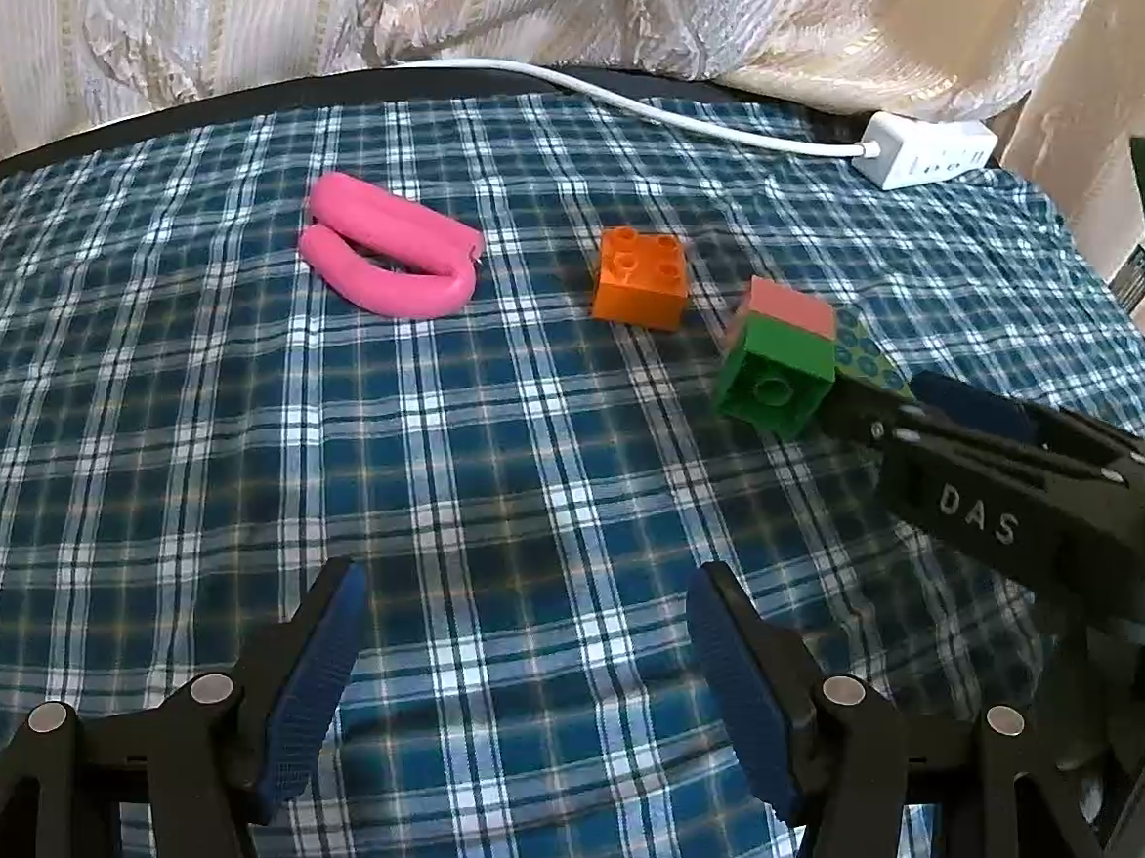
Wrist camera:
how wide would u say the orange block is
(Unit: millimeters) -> Approximately 32 mm.
